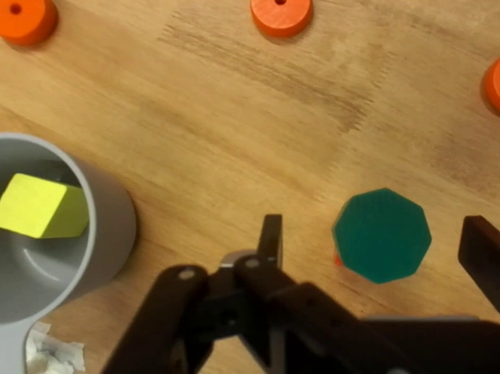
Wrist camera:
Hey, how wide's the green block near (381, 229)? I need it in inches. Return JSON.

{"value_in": 1.5}

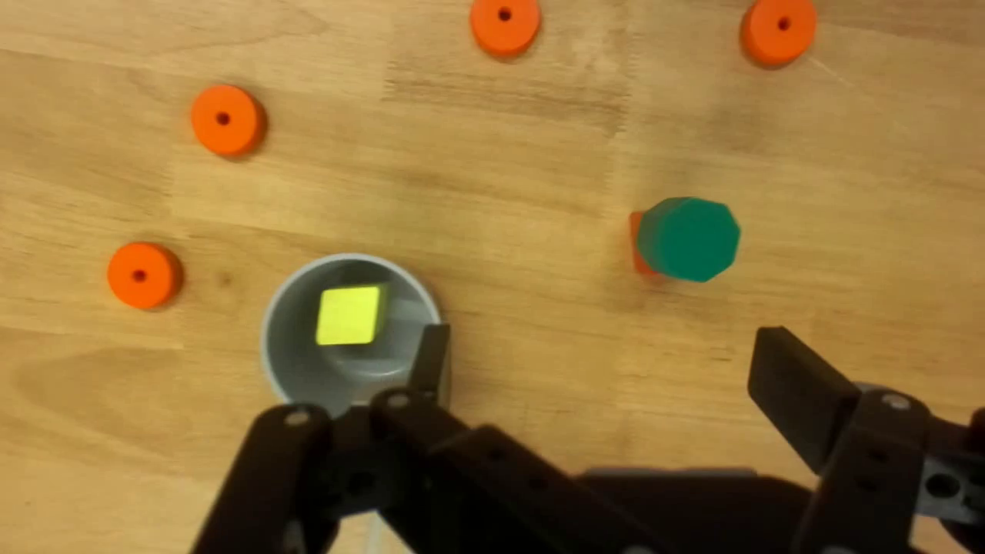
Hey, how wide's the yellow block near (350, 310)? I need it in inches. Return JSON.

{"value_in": 1.3}

